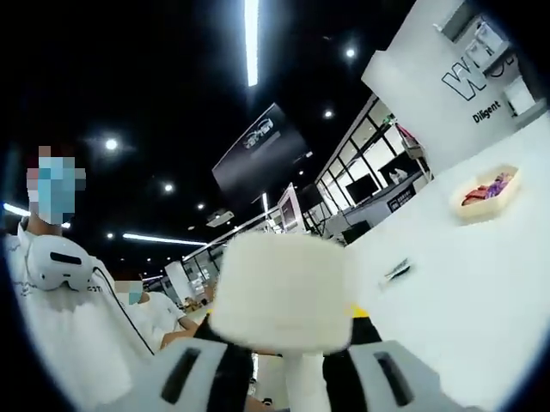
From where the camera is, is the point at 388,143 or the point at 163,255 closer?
the point at 388,143

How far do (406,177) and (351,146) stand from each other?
2.74 metres

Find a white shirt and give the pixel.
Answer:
(51, 326)

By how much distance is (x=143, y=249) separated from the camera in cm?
425.0

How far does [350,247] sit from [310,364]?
0.53 metres

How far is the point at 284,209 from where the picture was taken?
3.397 feet

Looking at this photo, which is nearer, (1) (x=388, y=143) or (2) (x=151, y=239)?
(1) (x=388, y=143)

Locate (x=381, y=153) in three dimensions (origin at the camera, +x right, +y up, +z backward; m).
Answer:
(2.208, 1.458, -3.533)

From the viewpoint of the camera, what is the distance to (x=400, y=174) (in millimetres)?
2047

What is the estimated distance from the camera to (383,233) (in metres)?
0.55

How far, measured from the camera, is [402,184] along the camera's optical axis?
198.2 centimetres

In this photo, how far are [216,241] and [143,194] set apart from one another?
9.136ft

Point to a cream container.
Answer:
[284, 290]

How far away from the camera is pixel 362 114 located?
344.7 centimetres

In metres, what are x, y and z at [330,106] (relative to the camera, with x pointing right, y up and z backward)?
(0.943, 2.323, -3.188)

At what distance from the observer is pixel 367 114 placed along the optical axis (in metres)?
3.31

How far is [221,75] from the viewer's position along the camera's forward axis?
165.9 cm

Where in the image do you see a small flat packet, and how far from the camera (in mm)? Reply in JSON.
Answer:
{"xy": [397, 271], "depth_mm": 257}

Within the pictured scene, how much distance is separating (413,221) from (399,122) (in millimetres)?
2546

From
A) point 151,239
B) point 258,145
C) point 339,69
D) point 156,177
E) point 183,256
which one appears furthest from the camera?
point 183,256

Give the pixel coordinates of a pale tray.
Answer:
[486, 190]
